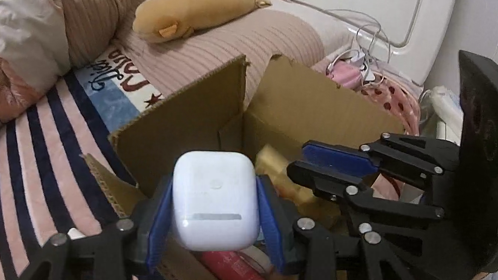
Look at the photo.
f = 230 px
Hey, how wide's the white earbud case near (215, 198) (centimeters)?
3.9 centimeters.
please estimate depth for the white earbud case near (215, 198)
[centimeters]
10.0 centimeters.
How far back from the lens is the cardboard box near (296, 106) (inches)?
8.1 inches.
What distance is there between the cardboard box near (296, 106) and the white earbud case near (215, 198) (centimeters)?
14.0 centimeters.
